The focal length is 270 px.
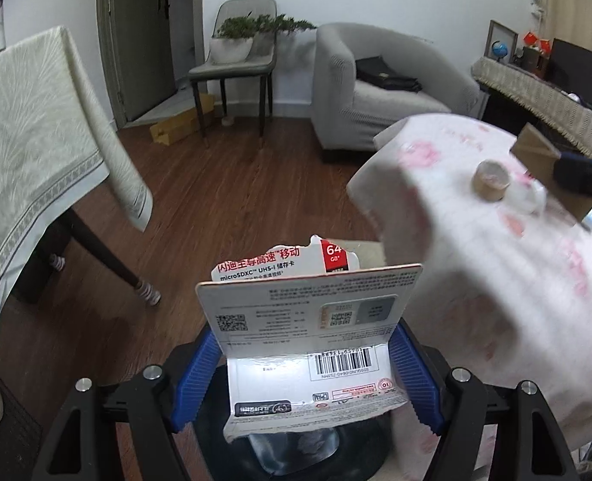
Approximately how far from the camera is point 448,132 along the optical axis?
28.4 centimetres

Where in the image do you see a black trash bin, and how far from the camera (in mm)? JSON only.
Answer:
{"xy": [308, 473], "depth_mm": 381}

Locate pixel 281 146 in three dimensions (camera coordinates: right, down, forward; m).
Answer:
(-0.074, -0.475, 1.284)

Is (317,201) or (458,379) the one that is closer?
(458,379)

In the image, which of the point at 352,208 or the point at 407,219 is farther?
the point at 352,208

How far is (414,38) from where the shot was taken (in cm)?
104.9

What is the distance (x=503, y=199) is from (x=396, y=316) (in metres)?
0.19

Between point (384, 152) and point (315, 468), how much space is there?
1.899ft

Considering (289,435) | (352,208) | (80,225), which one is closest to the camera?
(80,225)

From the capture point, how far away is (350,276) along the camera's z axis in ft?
0.26

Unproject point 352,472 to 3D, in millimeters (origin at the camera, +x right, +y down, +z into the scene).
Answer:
(105, 450, 357)

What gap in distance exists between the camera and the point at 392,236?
0.831ft

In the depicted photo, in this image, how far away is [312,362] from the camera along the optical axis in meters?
0.10

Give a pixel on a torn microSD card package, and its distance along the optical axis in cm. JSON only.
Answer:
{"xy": [308, 336], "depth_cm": 9.7}

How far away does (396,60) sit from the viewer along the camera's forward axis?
1.12m

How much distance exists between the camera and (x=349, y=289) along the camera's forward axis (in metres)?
0.08

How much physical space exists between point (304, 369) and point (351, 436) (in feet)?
1.61

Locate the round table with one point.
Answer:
[544, 310]

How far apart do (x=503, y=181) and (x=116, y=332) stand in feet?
2.88

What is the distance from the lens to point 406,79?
1.02 m

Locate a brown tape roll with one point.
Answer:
(491, 179)
